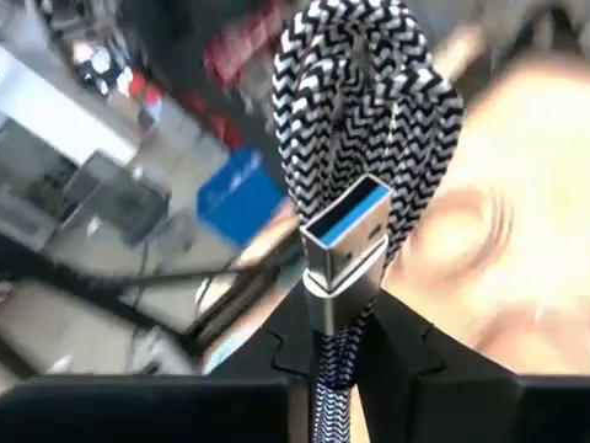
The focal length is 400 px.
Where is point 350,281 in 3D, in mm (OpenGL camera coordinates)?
(10, -11, -72)

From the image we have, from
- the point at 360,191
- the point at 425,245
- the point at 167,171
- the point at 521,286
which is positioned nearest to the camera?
the point at 360,191

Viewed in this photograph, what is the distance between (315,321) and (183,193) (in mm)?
3579

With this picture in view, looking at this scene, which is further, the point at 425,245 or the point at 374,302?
the point at 425,245

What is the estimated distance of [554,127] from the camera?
490mm

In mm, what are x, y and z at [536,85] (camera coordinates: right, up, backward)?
(334, 188, -549)

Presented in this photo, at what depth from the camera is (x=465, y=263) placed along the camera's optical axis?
0.464 metres

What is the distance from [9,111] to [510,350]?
445.4 centimetres

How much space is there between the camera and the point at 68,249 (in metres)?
3.621

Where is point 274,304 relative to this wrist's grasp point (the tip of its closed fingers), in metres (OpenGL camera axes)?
(-0.044, -0.120, -0.556)

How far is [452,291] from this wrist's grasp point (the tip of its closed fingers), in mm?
391

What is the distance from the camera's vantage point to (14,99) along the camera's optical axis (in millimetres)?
3589

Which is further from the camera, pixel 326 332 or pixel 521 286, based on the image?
pixel 521 286

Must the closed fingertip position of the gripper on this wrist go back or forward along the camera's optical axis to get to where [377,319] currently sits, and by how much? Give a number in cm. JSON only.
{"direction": "back", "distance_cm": 3.0}

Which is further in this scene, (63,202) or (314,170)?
(63,202)

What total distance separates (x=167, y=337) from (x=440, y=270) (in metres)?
0.467

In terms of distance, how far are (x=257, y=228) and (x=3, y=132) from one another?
2.930 meters

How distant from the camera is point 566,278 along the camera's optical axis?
1.246 ft

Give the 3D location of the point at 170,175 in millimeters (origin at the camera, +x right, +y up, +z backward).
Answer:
(-1109, 409, -3517)

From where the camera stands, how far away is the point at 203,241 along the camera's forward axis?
3132mm

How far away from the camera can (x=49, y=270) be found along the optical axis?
569 millimetres

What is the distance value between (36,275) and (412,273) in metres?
0.523

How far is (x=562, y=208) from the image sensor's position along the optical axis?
1.388 ft

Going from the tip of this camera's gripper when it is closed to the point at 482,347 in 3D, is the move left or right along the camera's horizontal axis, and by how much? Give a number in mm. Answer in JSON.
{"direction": "right", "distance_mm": 178}

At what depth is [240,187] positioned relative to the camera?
2.310 meters

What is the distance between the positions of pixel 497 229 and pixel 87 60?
438mm

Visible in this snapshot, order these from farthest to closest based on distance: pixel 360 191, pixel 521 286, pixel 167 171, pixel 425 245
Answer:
pixel 167 171
pixel 425 245
pixel 521 286
pixel 360 191
